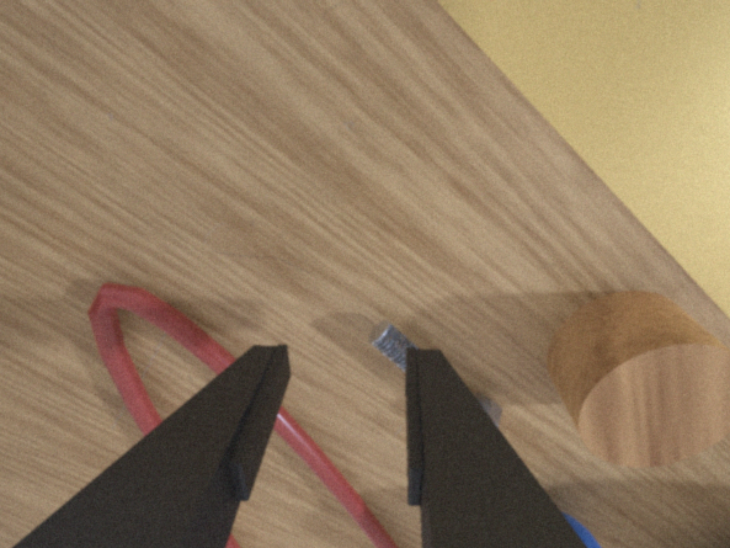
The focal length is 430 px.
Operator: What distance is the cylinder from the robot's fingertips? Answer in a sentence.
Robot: The straight-line distance between the gripper tips and the cylinder is 6.9 cm.
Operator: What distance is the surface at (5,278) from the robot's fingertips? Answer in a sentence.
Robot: The straight-line distance between the gripper tips and the surface at (5,278) is 9.7 cm.
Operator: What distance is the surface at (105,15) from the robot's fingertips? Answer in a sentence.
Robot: The straight-line distance between the gripper tips and the surface at (105,15) is 8.7 cm.
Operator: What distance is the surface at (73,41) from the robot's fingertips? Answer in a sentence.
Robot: The straight-line distance between the gripper tips and the surface at (73,41) is 8.8 cm.
